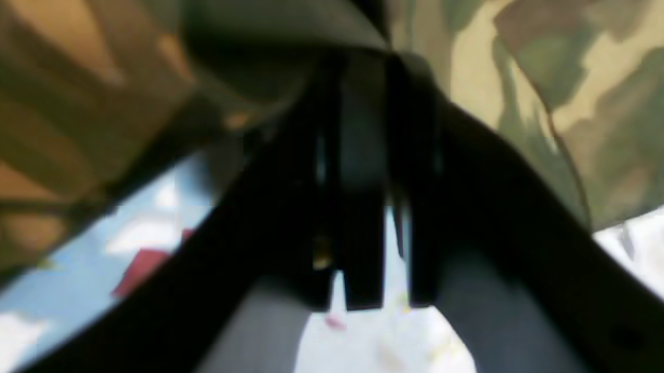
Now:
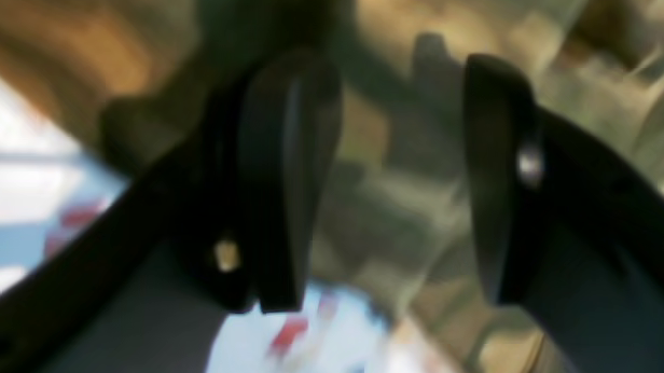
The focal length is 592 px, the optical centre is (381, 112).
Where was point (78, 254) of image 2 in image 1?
on the gripper
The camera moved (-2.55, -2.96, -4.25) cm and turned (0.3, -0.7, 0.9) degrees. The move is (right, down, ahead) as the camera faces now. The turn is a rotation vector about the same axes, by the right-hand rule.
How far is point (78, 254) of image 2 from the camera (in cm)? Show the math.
Match in image 1: it moves with the camera, so can't triangulate
Estimated depth ~ 6.9 cm
